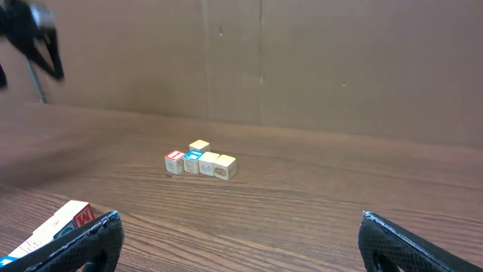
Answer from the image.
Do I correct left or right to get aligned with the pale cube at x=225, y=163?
left
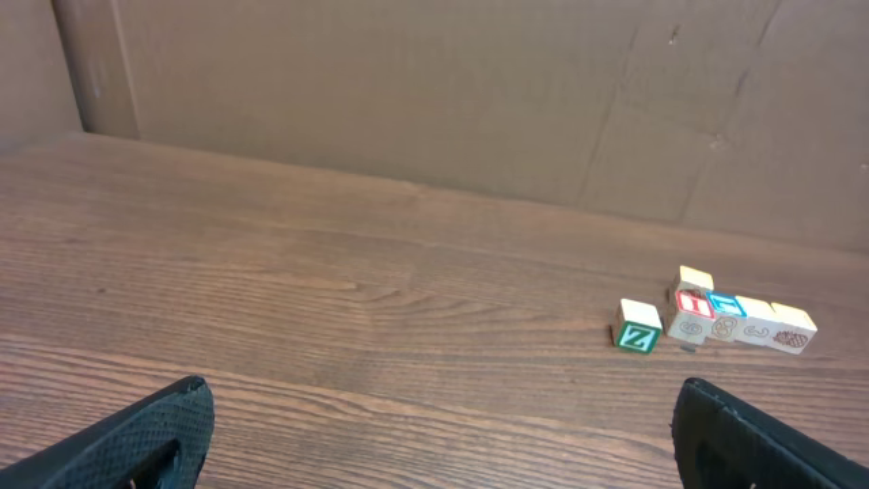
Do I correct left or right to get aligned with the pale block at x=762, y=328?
right
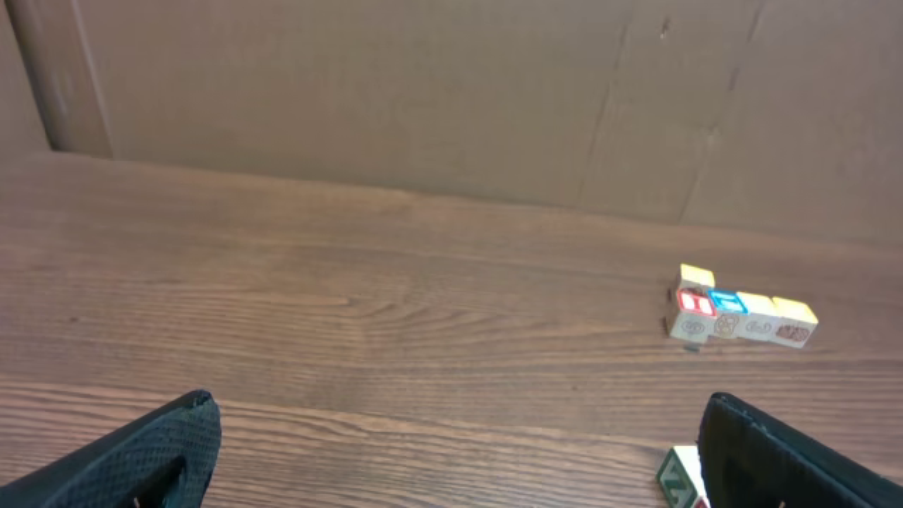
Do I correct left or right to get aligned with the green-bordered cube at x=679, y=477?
right
